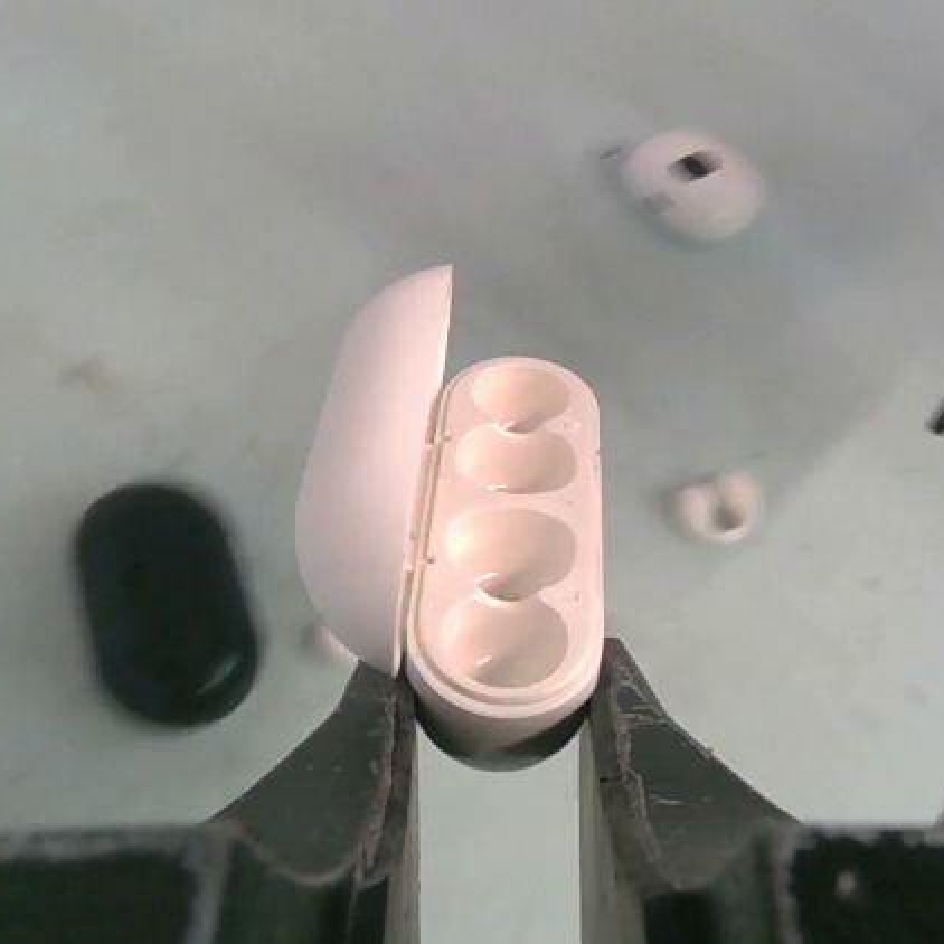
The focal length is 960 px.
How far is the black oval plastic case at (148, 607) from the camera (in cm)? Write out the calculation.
Physical size ~ 3.5 cm
Endpoints: (88, 620), (242, 589)
Size in pixels = sqrt((242 - 88)**2 + (620 - 589)**2) = 157 px
Depth = focal length * physical size / size in pixels = 960 * 3.5 / 157 = 21.4 cm
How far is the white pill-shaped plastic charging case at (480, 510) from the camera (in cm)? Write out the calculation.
Physical size ~ 3.8 cm
Endpoints: (295, 514), (599, 508)
Size in pixels = sqrt((599 - 295)**2 + (514 - 508)**2) = 304 px
Depth = focal length * physical size / size in pixels = 960 * 3.8 / 304 = 12.0 cm
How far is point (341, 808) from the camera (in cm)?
8.1
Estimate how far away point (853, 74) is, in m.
0.505
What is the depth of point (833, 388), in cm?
36.6
